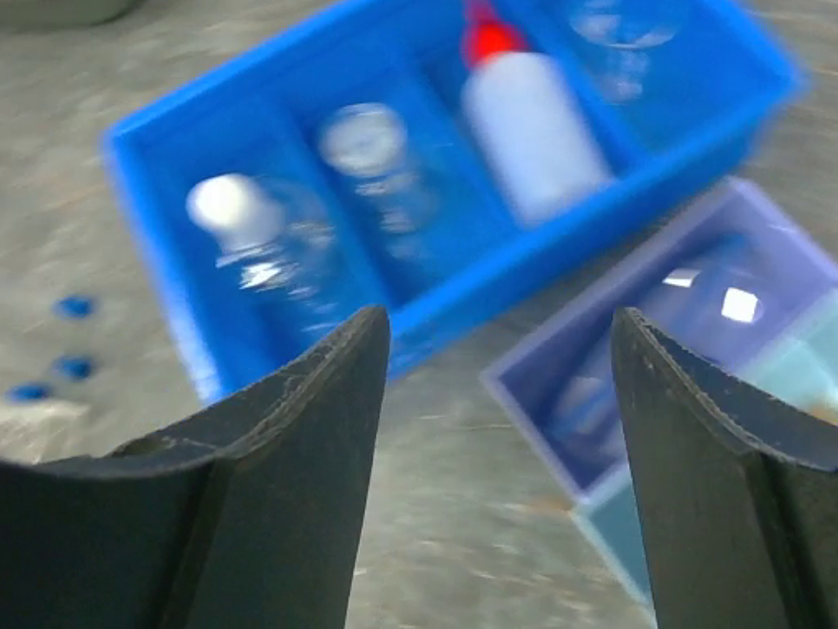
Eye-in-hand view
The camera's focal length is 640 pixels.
how far do the fingers have to go forward to get to the blue plastic bin at 385,45
(Unit: cm) Round it.
29 centimeters
The blue plastic bin at 385,45 left of the gripper?
Yes
